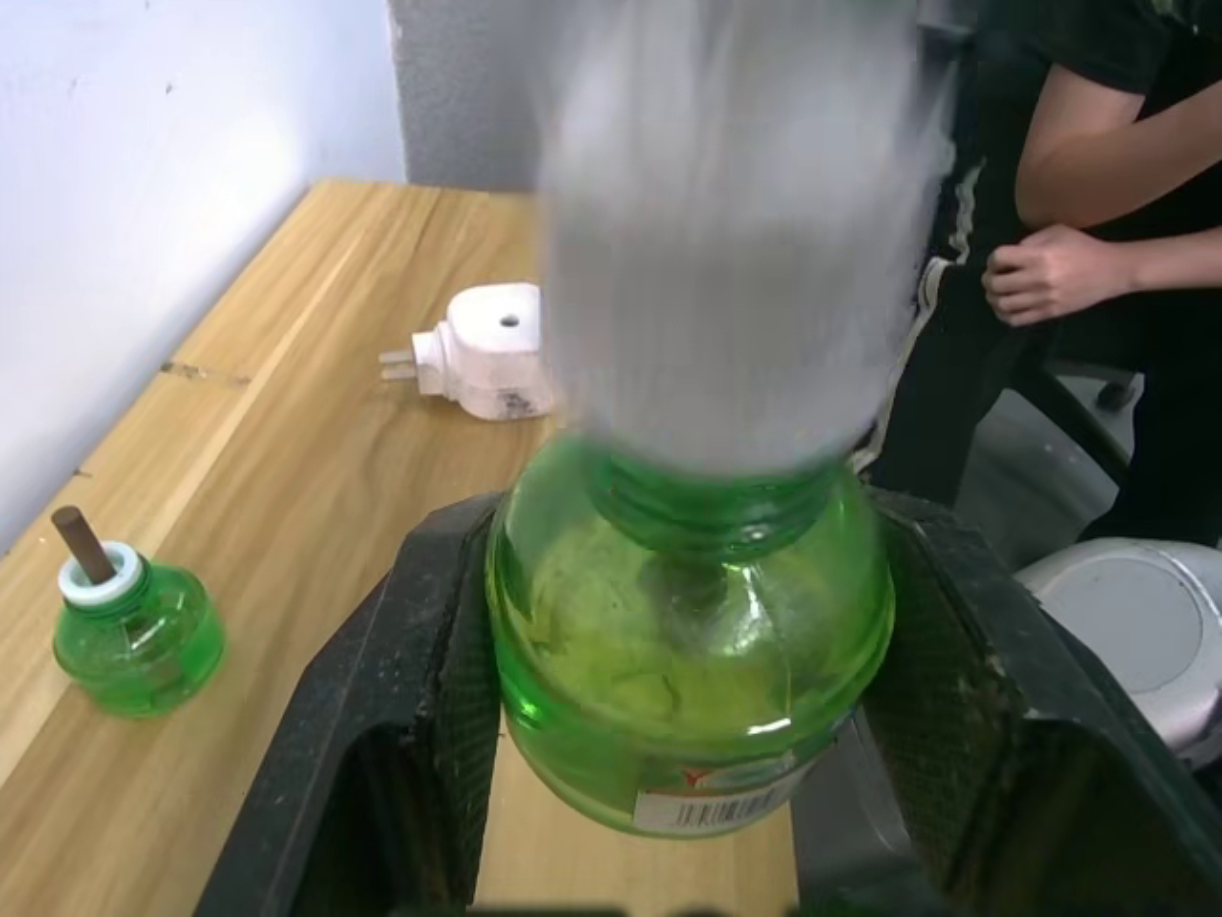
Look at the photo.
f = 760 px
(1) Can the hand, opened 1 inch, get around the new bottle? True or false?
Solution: False.
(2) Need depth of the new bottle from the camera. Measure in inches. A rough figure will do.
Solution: About 3 inches.
